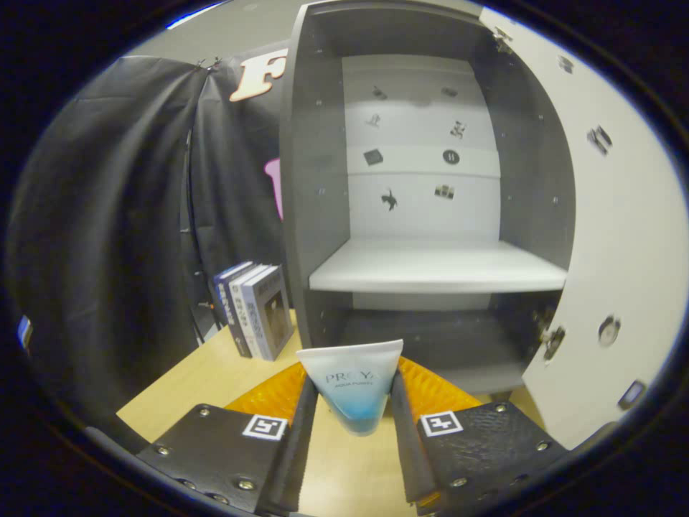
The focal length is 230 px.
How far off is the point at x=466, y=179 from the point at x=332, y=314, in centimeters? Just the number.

41.1

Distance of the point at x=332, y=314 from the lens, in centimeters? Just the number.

39.1

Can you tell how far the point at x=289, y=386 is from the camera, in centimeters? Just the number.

10.1

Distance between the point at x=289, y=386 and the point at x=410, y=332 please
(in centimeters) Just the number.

38.0

